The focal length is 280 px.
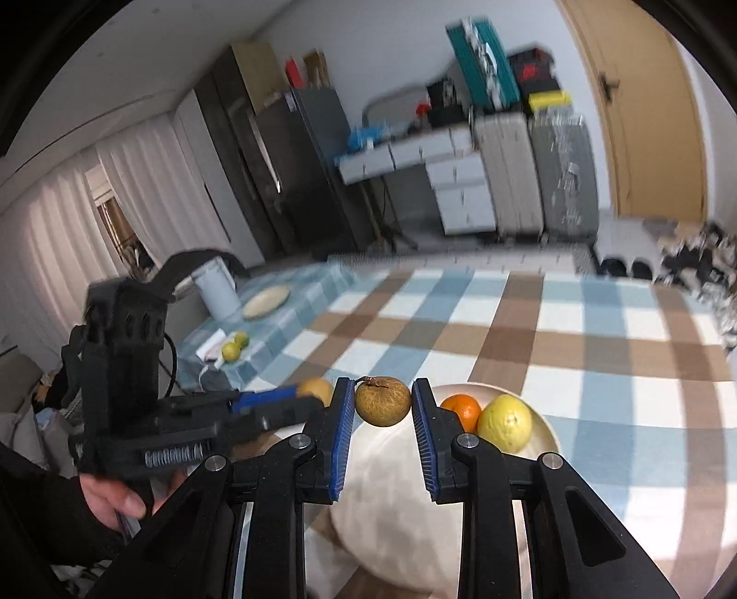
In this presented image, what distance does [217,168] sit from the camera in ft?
7.797

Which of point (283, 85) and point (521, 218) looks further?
point (283, 85)

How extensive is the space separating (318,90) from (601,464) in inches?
98.71

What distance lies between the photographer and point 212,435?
0.366 ft

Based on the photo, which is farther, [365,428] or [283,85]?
[283,85]

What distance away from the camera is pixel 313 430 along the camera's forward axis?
8.7 centimetres

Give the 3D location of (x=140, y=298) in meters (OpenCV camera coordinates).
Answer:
(-0.138, -0.012, 0.118)

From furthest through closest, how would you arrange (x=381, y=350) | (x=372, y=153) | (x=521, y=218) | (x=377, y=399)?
1. (x=372, y=153)
2. (x=521, y=218)
3. (x=381, y=350)
4. (x=377, y=399)

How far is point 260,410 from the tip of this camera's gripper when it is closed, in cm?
7.9

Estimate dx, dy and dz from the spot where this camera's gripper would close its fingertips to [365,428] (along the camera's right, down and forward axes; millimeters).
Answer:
(-18, 73, 140)

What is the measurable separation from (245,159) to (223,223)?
1019mm

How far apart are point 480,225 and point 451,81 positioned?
36.74 inches

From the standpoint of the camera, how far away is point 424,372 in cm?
34.4

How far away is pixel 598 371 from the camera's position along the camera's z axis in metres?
0.242

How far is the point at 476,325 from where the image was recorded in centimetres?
38.3

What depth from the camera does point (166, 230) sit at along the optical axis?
2460mm

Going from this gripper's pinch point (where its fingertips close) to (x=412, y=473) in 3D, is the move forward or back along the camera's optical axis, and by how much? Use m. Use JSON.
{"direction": "forward", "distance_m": 0.103}

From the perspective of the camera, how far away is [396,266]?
1819 mm

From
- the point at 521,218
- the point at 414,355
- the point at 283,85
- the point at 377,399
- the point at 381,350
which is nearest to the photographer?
the point at 377,399

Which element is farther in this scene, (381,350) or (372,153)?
(372,153)

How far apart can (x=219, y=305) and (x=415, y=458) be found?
1057 millimetres

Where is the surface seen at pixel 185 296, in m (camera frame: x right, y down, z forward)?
(-0.934, -0.107, 1.107)

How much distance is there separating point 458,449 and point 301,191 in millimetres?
2335

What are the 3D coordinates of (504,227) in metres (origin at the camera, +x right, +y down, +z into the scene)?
(0.744, -0.555, 1.548)

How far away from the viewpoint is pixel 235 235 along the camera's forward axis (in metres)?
2.934

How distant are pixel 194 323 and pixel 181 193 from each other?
2515 millimetres

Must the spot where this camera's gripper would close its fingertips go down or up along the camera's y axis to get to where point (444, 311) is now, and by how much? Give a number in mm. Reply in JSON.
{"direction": "up", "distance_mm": 48}
